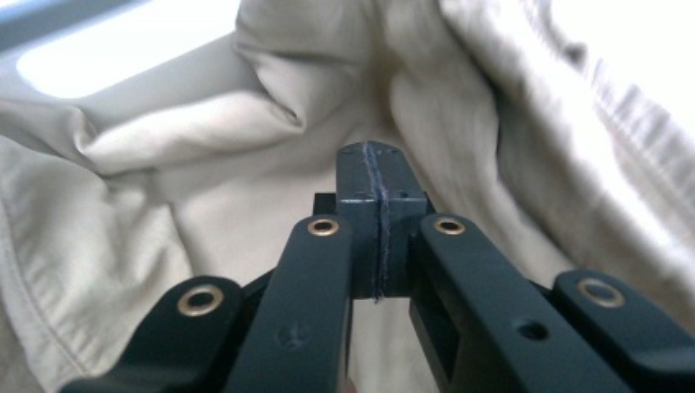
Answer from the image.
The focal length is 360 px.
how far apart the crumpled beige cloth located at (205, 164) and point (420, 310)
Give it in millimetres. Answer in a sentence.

The distance separating the crumpled beige cloth located at (205, 164) and point (420, 310) is roughly 126 mm.

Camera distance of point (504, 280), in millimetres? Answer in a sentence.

Point (504, 280) is at a depth of 64 mm.

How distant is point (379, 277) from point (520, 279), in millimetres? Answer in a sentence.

The straight-line distance between point (520, 279) and point (379, 277) is 40 mm.

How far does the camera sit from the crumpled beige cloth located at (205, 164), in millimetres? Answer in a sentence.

The distance between the lens and the crumpled beige cloth located at (205, 164) is 168 mm.

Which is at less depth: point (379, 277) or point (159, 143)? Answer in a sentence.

Of the two, point (379, 277) and point (159, 143), the one nearest the camera is point (379, 277).

